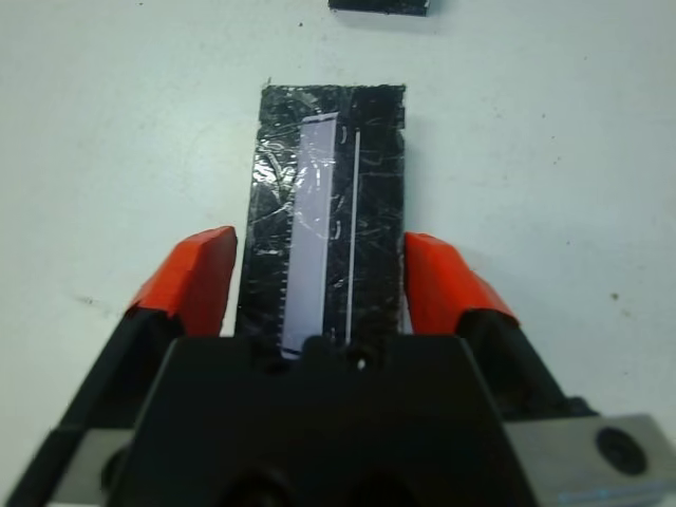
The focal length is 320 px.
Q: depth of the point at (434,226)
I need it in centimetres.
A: 13.5 centimetres
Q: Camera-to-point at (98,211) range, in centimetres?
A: 14.7 centimetres
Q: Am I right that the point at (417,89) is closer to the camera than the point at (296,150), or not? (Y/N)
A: N
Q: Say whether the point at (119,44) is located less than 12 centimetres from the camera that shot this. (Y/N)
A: N
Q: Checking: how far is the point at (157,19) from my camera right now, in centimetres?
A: 16.6 centimetres
